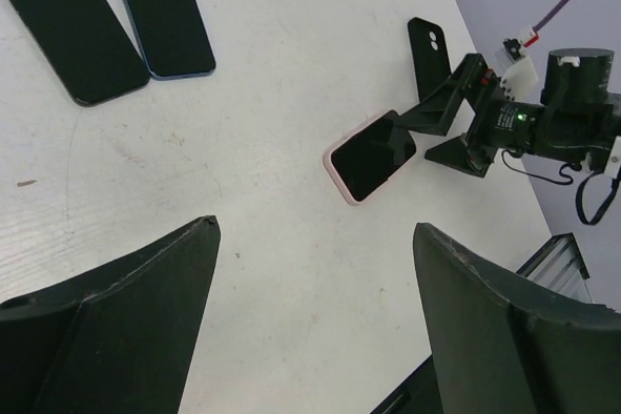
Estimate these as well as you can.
### How far must the fingertips go to be at the pink phone case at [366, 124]?
Approximately 410 mm

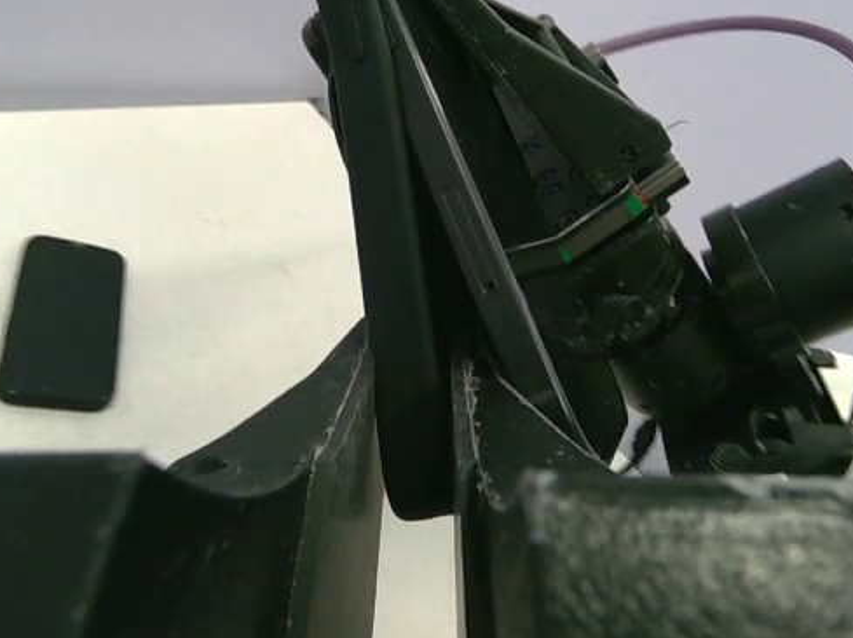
### How far must the fingertips go to be at the phone?
Approximately 419 mm

